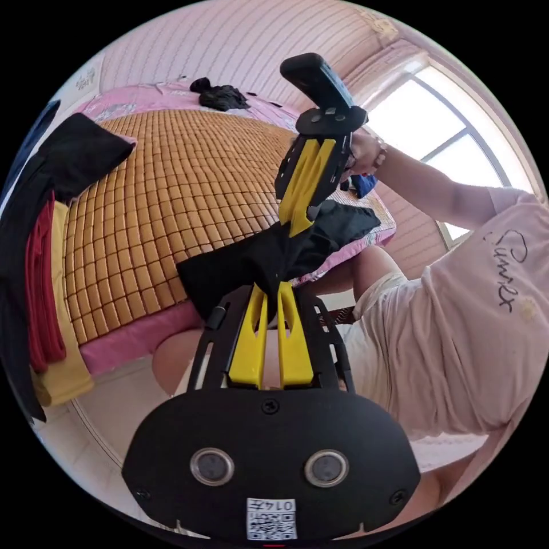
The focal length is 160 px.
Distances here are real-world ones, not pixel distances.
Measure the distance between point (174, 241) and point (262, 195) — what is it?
0.931 ft

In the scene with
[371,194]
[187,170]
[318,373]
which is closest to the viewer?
[318,373]

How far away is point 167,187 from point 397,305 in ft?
1.912

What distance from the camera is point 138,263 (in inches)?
8.73

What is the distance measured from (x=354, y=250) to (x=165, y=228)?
679mm

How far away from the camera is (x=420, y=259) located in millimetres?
1575

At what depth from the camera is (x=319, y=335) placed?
0.259 feet

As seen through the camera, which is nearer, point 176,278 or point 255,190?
point 176,278

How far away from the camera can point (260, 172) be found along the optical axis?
0.472 metres

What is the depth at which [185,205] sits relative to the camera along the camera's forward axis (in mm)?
299

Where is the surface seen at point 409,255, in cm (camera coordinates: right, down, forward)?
(174.4, -32.0, 167.8)

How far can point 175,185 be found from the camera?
0.980 feet

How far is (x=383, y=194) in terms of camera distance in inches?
63.17

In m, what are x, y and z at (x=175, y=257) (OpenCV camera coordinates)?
(-0.186, -0.042, 0.260)

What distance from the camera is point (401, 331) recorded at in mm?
238

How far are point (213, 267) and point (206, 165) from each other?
0.334 meters

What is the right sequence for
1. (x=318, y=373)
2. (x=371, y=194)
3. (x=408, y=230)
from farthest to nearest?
(x=408, y=230)
(x=371, y=194)
(x=318, y=373)

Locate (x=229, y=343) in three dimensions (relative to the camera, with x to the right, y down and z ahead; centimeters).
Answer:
(-2.3, 3.1, 7.2)

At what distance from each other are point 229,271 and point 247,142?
60.9 cm

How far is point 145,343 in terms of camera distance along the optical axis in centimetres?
20.9

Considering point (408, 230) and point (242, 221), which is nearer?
point (242, 221)

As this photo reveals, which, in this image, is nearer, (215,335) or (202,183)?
(215,335)

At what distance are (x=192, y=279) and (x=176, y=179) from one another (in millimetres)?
273
